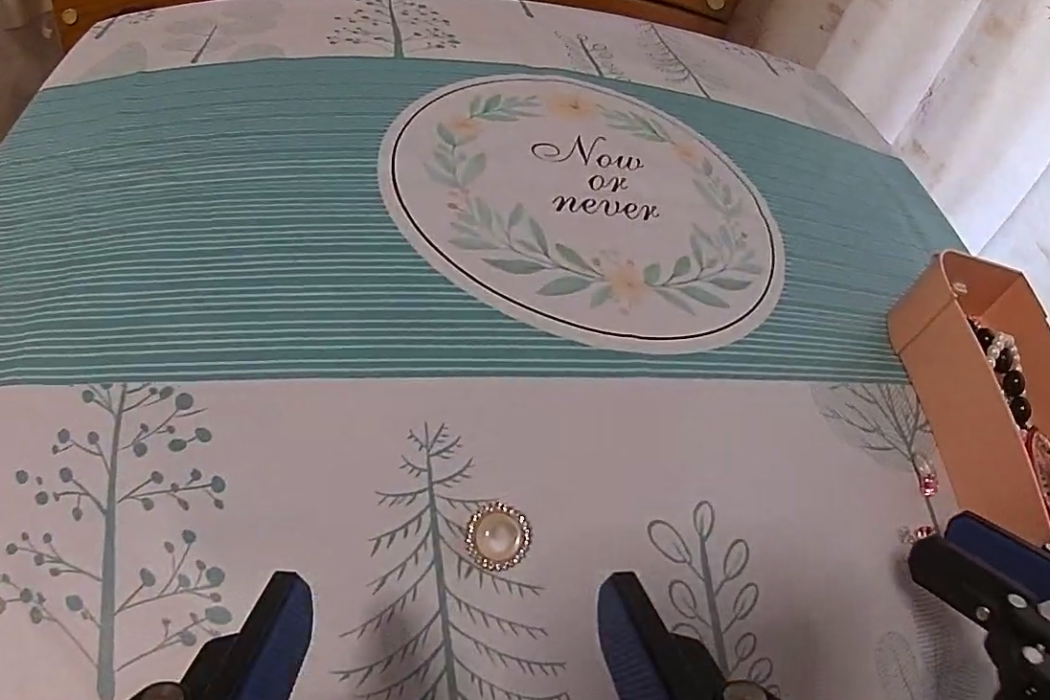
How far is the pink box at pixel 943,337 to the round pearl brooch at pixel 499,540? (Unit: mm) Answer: 254 millimetres
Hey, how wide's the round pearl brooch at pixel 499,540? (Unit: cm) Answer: 2.2 centimetres
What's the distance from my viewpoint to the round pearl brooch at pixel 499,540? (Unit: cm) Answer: 18.7 centimetres
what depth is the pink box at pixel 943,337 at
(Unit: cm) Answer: 22.4 centimetres
